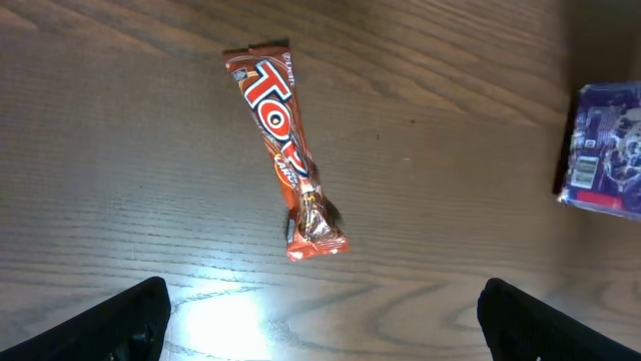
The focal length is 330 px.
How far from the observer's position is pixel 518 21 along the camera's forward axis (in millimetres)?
320

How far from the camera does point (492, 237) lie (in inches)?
14.10

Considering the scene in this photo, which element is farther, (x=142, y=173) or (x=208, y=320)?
(x=208, y=320)

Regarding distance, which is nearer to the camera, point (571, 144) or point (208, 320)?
point (208, 320)

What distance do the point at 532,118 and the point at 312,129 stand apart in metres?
0.244

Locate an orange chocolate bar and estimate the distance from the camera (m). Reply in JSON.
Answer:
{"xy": [290, 164], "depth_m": 0.246}

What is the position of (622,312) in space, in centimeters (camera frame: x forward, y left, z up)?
(45.3, -42.0, -18.4)

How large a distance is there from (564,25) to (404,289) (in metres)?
0.323

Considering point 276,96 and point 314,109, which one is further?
point 314,109

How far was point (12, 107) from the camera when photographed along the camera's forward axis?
0.214 m

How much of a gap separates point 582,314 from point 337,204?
391 mm

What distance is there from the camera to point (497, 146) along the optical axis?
33.9 cm

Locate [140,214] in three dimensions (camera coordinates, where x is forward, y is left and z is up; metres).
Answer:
(0.248, 0.140, -0.025)

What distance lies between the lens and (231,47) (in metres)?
0.247

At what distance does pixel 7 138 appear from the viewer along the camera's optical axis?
0.216 m

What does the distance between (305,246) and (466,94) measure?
0.696 ft

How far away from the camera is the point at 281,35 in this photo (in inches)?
10.11

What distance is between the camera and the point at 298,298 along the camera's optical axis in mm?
300
